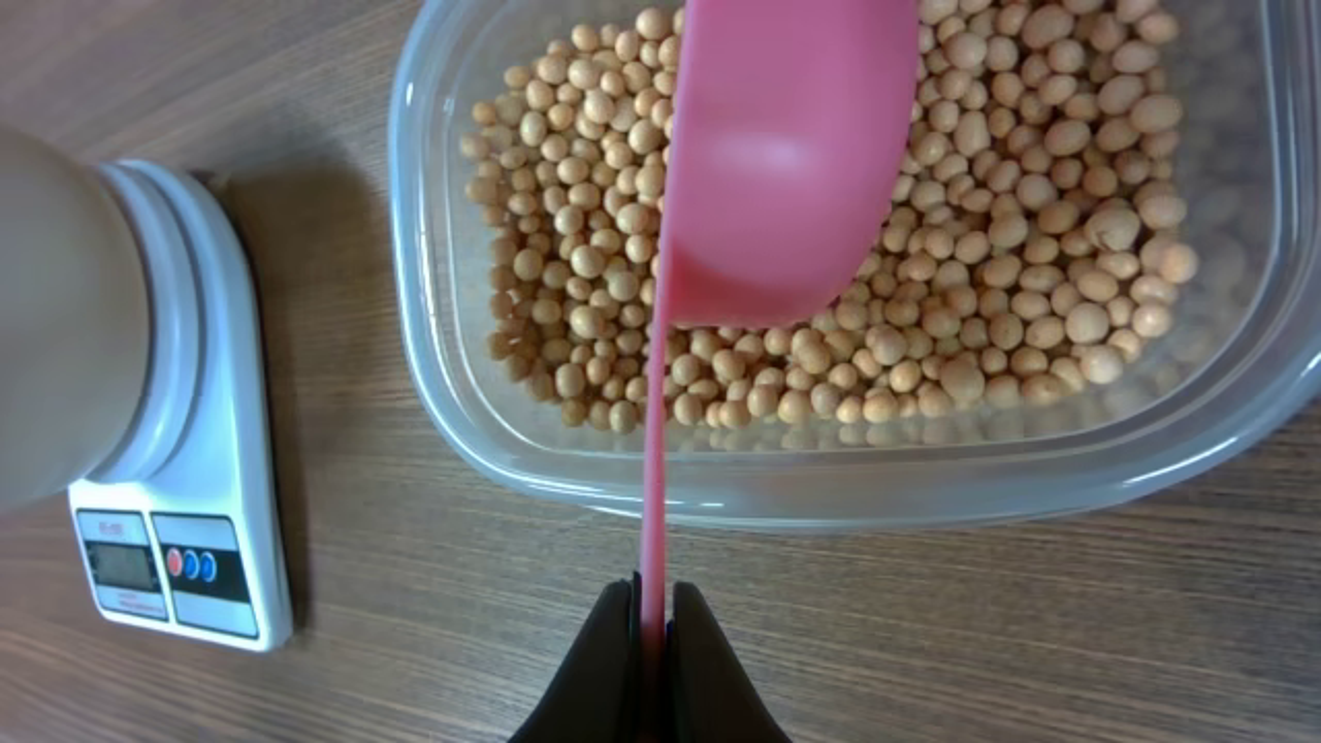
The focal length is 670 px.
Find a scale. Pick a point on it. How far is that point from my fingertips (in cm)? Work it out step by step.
Where the fingertips would meet: pixel (652, 616), depth ~ 9.5 cm
Scale: pixel (176, 523), depth ~ 29.5 cm
Forward = object depth - fingertip depth = 29.5 - 9.5 = 20.0 cm
Right of the fingertips ~ -21.2 cm
Down from the fingertips ~ 3.3 cm
Distance = sqrt(forward**2 + right**2 + down**2) = sqrt(20.0**2 + (-21.2)**2 + 3.3**2) = 29.3 cm
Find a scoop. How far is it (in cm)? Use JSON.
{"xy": [799, 65], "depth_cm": 9.5}
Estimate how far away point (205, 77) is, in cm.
30.8
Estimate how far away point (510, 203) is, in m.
0.16
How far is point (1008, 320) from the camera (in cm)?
12.5
